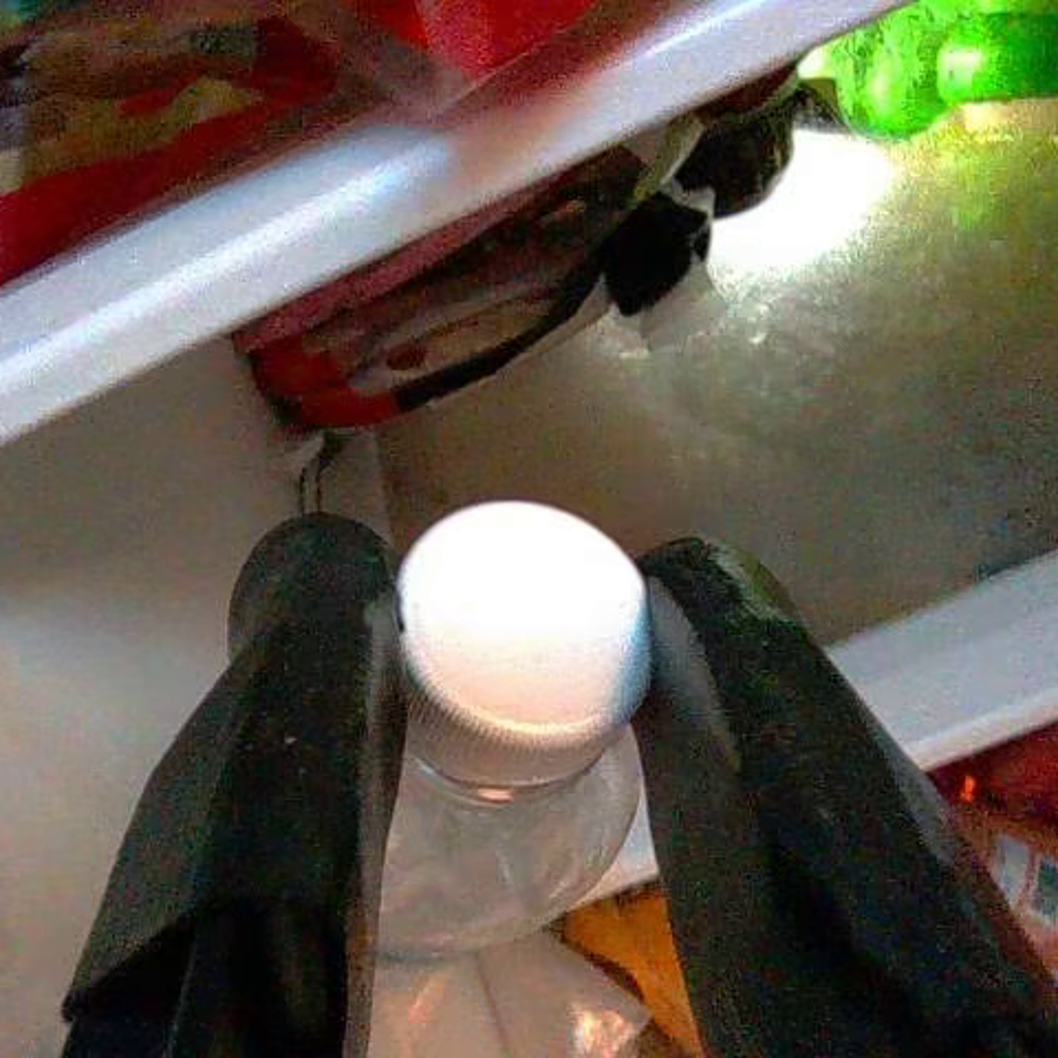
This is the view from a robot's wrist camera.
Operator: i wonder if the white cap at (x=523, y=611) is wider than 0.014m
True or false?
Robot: True.
